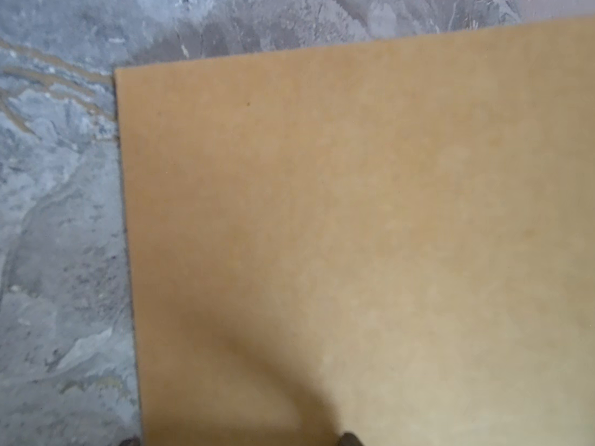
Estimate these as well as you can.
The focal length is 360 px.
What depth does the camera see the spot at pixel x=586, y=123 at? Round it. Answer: Depth: 0.10m.
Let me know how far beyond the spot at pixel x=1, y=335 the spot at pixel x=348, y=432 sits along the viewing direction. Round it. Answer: 0.03m.
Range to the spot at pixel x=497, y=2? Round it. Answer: Roughly 0.28m.
